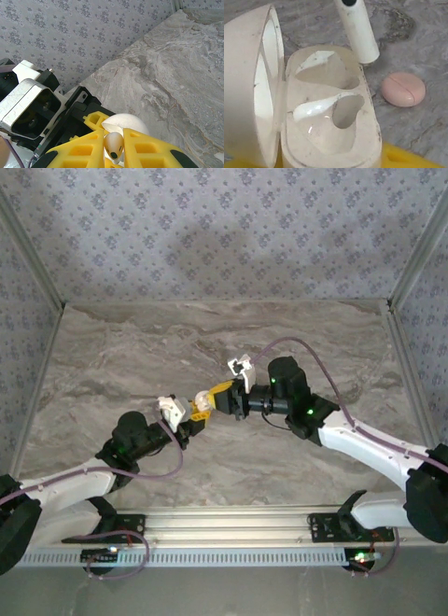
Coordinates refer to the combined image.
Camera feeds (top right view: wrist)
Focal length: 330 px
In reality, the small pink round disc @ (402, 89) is 50 mm wide.
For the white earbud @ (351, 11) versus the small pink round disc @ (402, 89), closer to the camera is the white earbud.
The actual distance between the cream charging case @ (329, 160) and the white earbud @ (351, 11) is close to 35 mm.
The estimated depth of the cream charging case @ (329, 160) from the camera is 59 mm.
